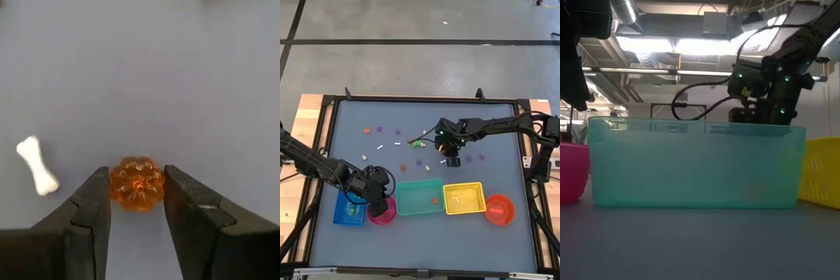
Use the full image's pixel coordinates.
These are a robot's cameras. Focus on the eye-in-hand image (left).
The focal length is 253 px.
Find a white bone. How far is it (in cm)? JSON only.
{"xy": [37, 165], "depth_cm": 10.8}
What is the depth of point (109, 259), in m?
0.113
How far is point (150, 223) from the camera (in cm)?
11.2
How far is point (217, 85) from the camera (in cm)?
11.0
